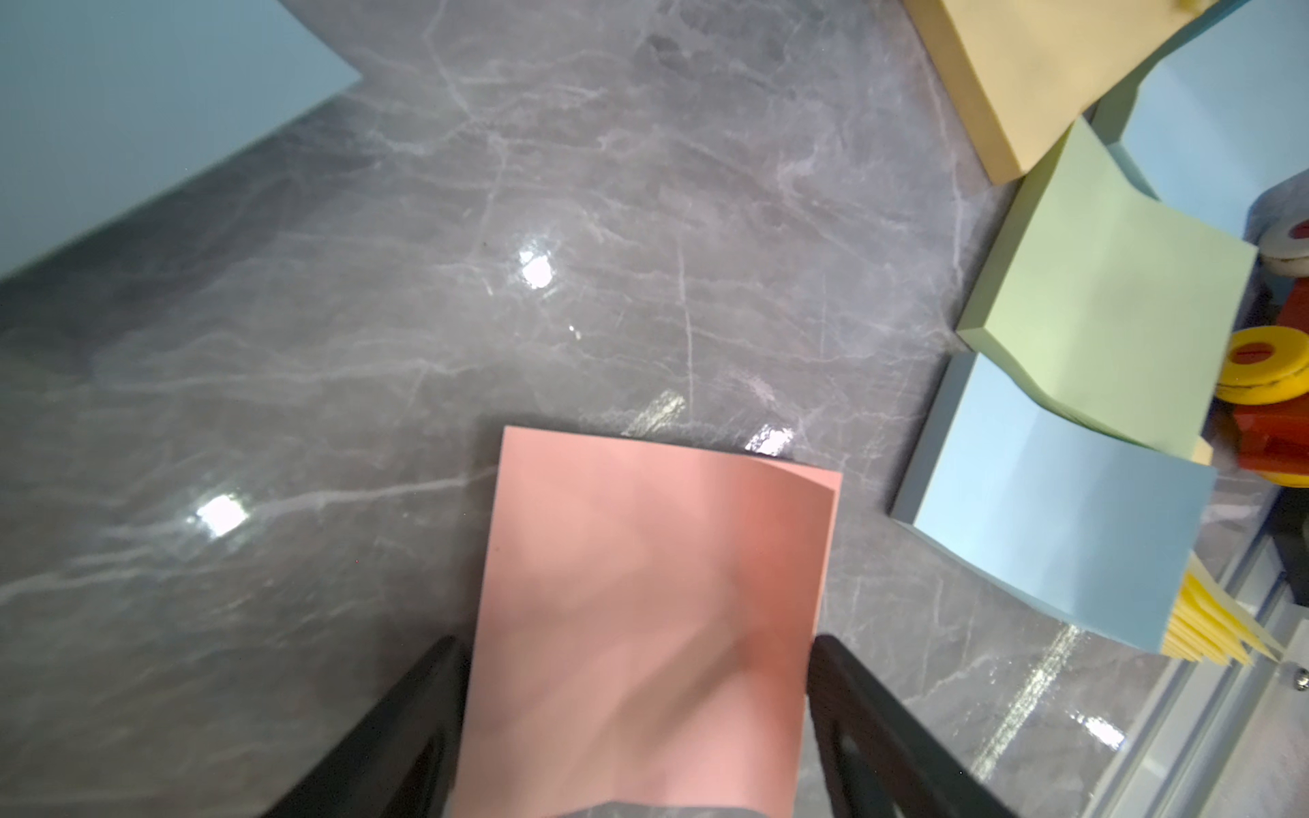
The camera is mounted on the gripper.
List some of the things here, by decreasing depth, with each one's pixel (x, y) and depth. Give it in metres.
- green sticky note pad: [1114, 308], 0.146 m
- blue sticky note pad: [1097, 532], 0.135 m
- yellow sticky note pad: [1016, 73], 0.132 m

